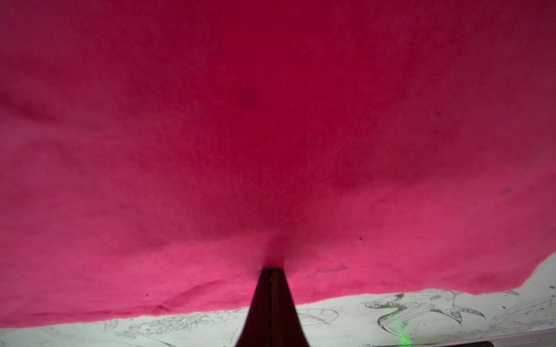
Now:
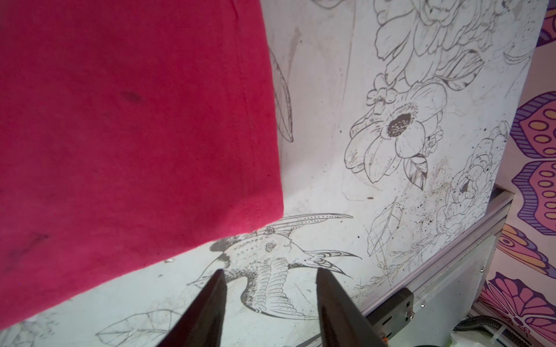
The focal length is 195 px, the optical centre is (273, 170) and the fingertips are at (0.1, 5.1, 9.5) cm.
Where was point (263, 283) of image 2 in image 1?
[403, 313]
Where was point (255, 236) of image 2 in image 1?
[434, 289]
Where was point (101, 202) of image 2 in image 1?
[395, 253]
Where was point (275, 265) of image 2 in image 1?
[424, 307]
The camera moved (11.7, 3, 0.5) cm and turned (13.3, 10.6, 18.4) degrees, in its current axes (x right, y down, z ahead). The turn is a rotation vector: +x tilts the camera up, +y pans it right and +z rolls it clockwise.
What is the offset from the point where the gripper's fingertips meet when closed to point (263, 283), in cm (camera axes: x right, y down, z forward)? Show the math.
Match in image 1: (403, 313)
Lens distortion: small
Without the rotation = (403, 313) rotated by (-13.3, -10.6, -18.4) degrees = (420, 320)
Disparity in x = 420 - 263 = 157 px
Pixels from centre = 420 - 273 = 147 px
Depth = (focal length * move right - pixels from centre * move ahead) / disparity = (195 * 11.7 - 147 * 0.5) / 157 = (2281.5 - 73.5) / 157 = 2208 / 157 = 14.1 cm
Right of the camera: about -0.7 cm
Down from the camera: about 7.6 cm
Offset = (right, down, depth) - fingertips = (-0.7, 7.6, 14.1) - (0.1, 5.1, 9.5) = (-0.8, 2.5, 4.6) cm
Between the fingers? no
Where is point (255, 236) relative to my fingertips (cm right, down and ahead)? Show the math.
Match in image 1: (434, 289)
Lens distortion: small
Without the rotation = (434, 289) rotated by (-13.3, -10.6, -18.4) degrees = (432, 281)
Disparity in x = 432 - 255 = 177 px
Pixels from centre = 432 - 273 = 159 px
Depth = (focal length * move right - pixels from centre * move ahead) / disparity = (195 * 11.7 - 159 * 0.5) / 177 = (2281.5 - 79.5) / 177 = 2202 / 177 = 12.4 cm
Right of the camera: about -1.2 cm
Down from the camera: about 3.9 cm
Offset = (right, down, depth) - fingertips = (-1.2, 3.9, 12.4) - (0.1, 5.1, 9.5) = (-1.3, -1.2, 2.9) cm
Between the fingers? no
